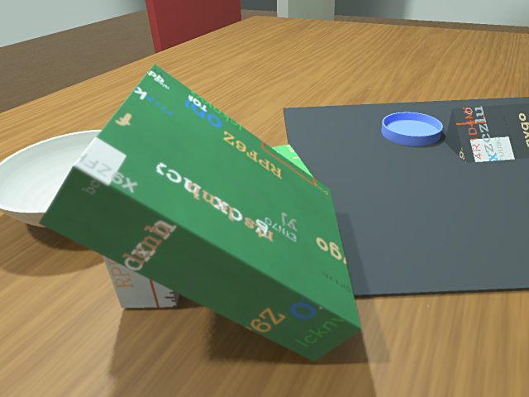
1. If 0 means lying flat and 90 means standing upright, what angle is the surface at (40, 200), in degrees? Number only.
35
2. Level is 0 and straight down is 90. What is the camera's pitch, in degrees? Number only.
35
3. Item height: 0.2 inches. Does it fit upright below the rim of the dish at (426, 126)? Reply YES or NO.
YES
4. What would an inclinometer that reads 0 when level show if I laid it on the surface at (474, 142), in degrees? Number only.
39
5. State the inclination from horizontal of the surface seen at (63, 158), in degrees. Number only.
55
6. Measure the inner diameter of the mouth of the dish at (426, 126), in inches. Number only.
2.2
